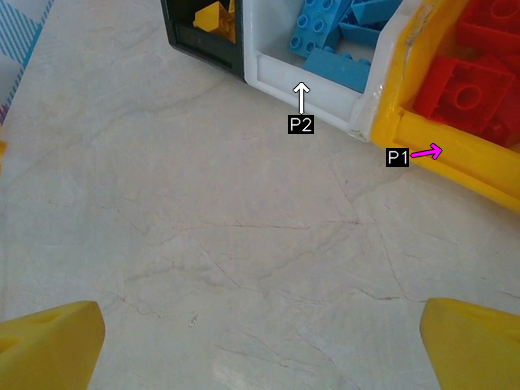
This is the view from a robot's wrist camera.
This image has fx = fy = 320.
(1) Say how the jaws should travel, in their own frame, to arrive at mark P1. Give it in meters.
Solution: 0.101 to the right, 0.017 up, 0.103 forward
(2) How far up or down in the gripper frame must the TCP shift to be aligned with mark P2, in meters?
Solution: 0.043 up
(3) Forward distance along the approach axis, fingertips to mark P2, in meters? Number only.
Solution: 0.172
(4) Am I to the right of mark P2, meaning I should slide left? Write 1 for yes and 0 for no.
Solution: 0
